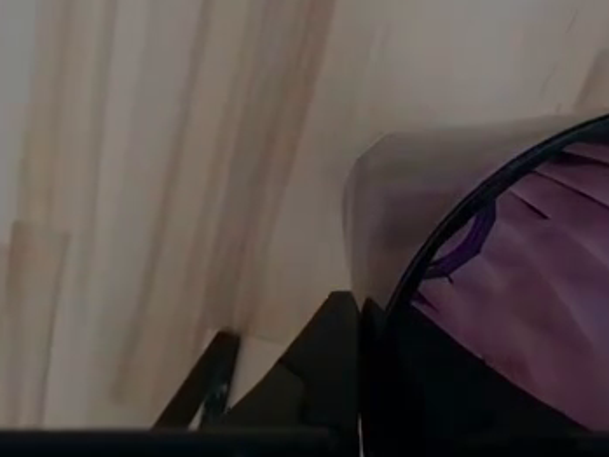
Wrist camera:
depth of point 140,313: 26.0 centimeters.
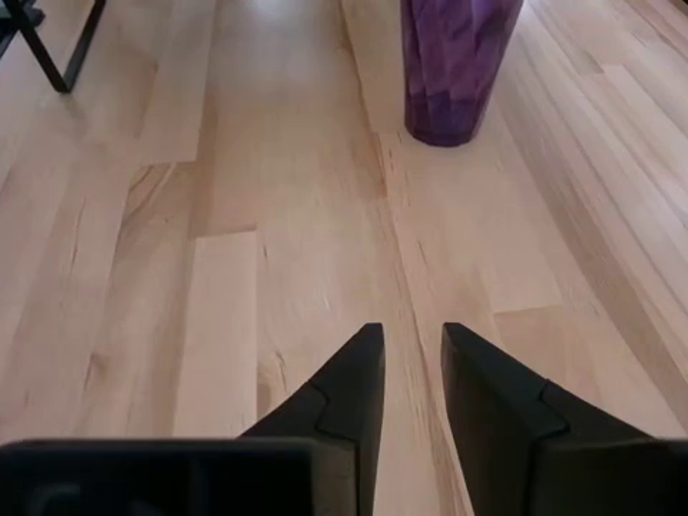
depth of point 80,330: 28.0 centimeters.
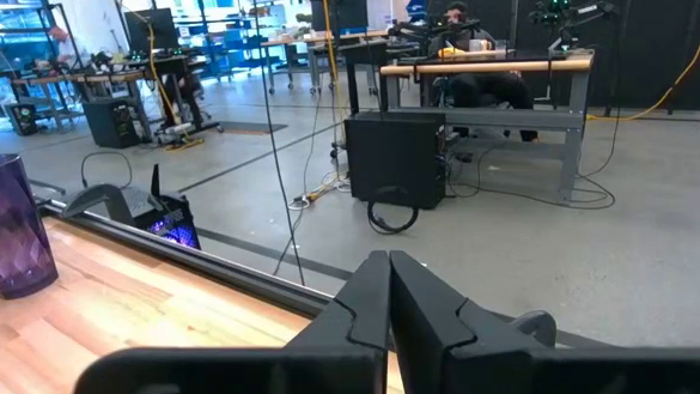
depth of point 31,229: 47.3 centimeters.
